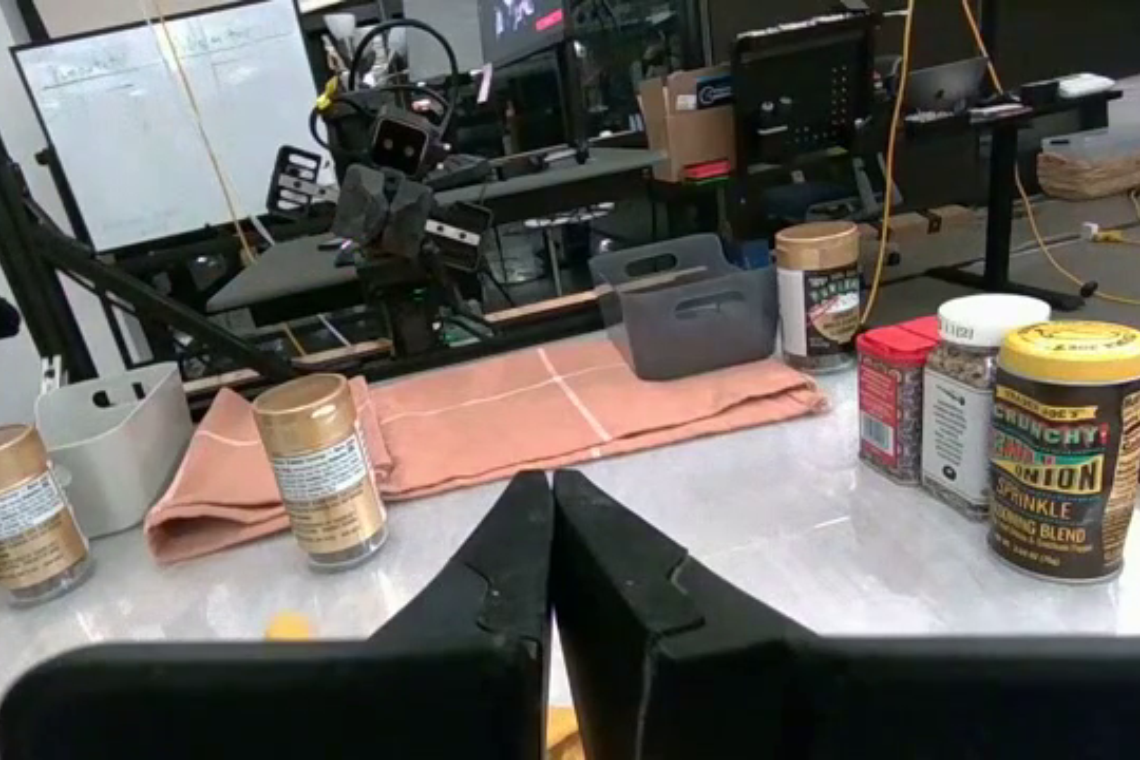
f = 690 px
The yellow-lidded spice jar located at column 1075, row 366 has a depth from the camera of 26.9 cm.
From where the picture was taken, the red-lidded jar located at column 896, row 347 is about 37.6 cm away.
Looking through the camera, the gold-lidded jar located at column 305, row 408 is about 38.7 cm away.
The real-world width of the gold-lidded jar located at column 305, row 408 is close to 5.5 cm.
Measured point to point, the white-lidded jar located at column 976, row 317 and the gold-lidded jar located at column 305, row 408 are 34.8 cm apart.
